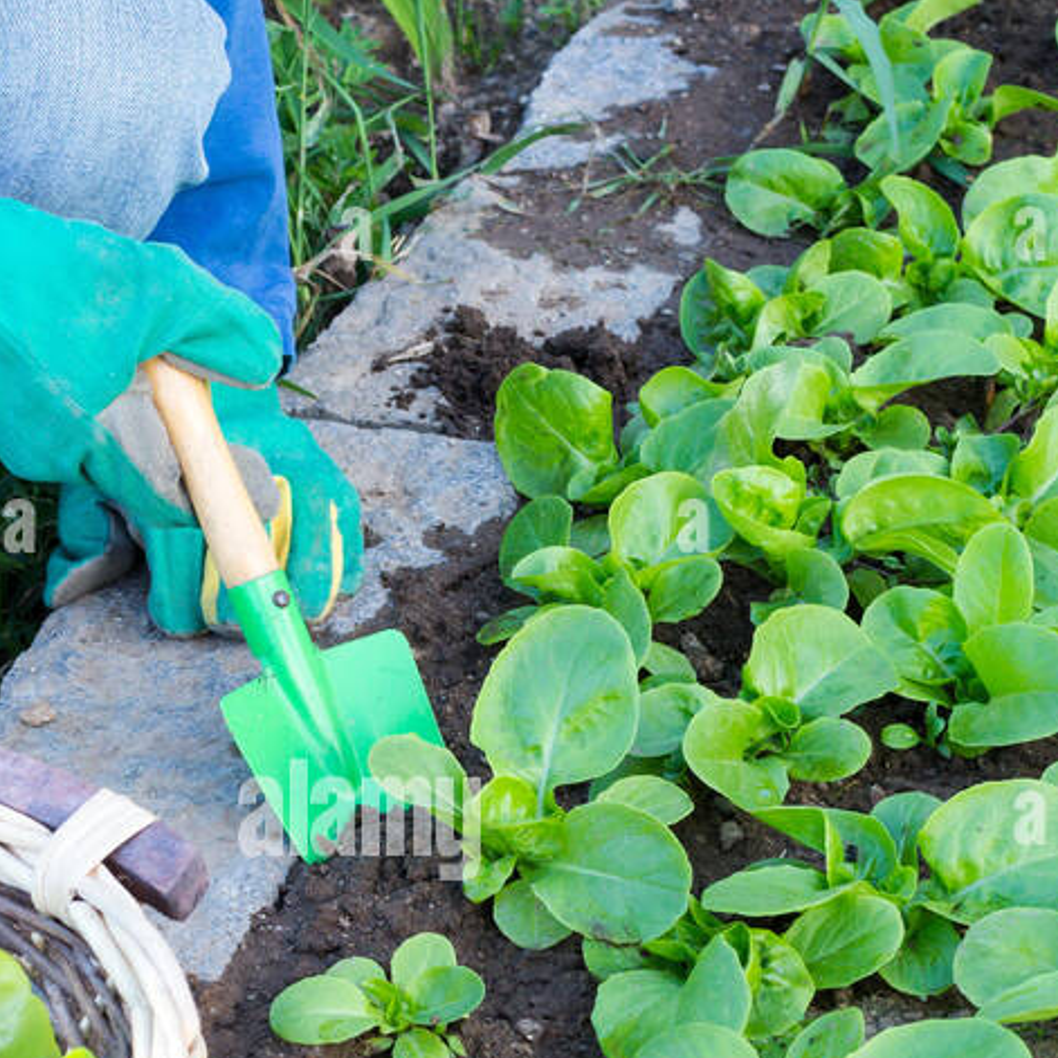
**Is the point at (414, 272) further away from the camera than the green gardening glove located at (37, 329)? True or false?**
true

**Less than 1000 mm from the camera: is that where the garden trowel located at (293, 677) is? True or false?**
false

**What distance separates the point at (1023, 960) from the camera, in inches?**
Estimated at 42.3 in.

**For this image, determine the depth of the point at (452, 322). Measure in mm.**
Estimated at 1464 mm.

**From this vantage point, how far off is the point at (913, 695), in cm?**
Around 119.7 cm.

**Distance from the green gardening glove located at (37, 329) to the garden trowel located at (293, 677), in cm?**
Straight line: 16.5 cm.

